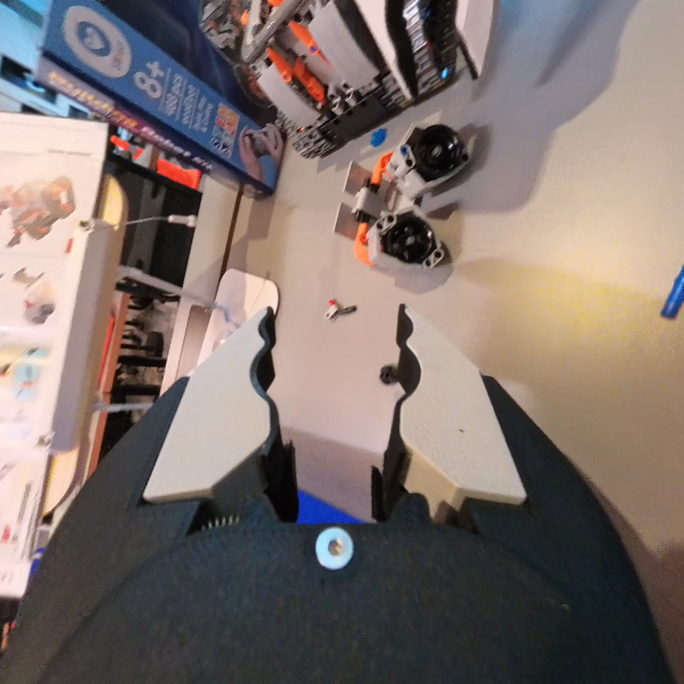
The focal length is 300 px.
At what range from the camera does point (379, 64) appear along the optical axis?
0.222 metres

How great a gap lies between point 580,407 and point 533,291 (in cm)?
6.8

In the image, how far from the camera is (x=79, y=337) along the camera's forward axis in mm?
261

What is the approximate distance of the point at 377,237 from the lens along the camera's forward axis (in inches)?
7.80

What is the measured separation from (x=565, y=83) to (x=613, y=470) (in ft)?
0.715

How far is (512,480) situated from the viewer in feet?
0.209

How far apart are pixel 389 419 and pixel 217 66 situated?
0.400 m

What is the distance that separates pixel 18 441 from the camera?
0.256 meters

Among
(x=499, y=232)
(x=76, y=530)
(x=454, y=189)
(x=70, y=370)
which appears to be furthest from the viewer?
(x=70, y=370)

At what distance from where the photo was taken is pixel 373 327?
25.4 centimetres

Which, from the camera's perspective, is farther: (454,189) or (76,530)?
(454,189)

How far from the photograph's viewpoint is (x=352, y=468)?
0.820 feet

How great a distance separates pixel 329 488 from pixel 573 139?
11.71 inches

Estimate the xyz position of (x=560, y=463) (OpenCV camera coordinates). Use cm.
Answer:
(4.8, 2.7, 6.7)

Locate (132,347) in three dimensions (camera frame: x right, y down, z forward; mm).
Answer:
(-2112, 58, 2996)

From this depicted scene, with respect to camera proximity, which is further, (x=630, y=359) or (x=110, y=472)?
(x=630, y=359)

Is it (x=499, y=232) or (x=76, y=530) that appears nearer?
(x=76, y=530)

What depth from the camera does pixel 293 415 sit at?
12.19 inches

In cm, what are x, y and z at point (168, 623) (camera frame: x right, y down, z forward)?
(-2.4, 3.9, 4.2)

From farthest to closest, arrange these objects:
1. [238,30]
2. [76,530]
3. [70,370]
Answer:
[238,30]
[70,370]
[76,530]

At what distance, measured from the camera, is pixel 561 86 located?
182mm

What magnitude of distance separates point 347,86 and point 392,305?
0.609 ft

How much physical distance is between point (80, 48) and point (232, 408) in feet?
1.170
